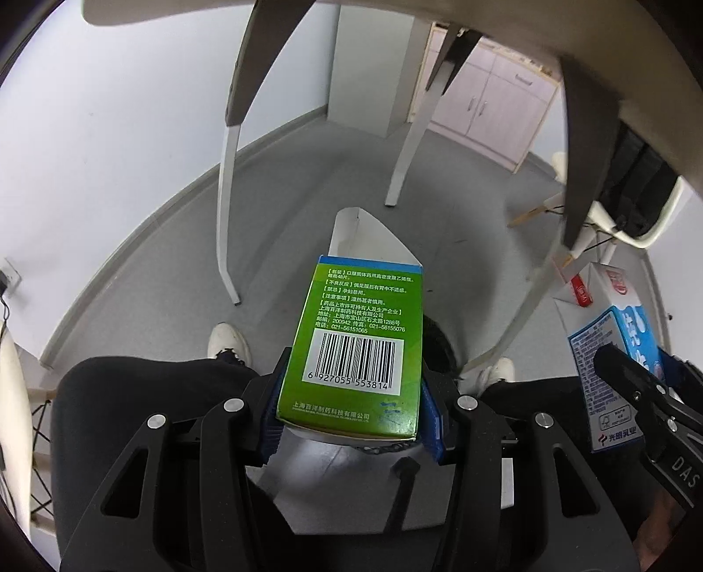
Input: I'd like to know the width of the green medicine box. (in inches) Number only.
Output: 1.8
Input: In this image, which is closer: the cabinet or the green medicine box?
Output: green medicine box
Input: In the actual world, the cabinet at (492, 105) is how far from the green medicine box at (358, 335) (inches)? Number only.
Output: 68.2
